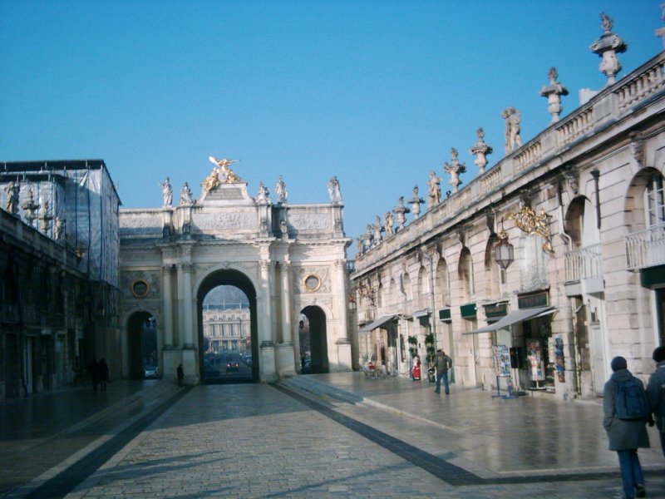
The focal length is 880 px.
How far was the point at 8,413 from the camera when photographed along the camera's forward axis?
78.5 ft

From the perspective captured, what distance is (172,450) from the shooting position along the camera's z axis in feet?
49.5

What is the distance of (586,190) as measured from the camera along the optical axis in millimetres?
19828

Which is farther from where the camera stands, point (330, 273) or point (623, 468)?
point (330, 273)

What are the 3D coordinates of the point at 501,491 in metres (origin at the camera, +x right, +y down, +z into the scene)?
(1.91, 2.74, 9.88)

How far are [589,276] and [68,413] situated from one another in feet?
45.2

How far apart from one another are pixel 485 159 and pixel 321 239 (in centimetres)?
2944

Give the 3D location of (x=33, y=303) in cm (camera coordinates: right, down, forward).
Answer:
(-1181, 215, 3459)

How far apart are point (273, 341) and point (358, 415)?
34.4 m

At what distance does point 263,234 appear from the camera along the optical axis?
55594mm

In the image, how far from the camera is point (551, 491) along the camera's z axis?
9734mm

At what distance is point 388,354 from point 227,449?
31.8m

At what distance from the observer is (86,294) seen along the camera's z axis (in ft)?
148

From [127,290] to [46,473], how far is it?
4425cm

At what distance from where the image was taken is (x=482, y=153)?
28.9 metres

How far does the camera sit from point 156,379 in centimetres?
5634

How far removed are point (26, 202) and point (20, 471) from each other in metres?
31.6

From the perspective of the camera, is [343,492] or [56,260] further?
[56,260]

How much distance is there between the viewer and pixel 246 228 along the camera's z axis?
56.8 m

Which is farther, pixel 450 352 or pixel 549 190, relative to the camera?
pixel 450 352

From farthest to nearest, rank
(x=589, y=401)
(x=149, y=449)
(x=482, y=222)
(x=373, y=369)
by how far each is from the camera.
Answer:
(x=373, y=369) → (x=482, y=222) → (x=589, y=401) → (x=149, y=449)

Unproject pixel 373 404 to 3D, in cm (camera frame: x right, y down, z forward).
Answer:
(118, 443, 2502)

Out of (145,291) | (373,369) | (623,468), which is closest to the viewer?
(623,468)
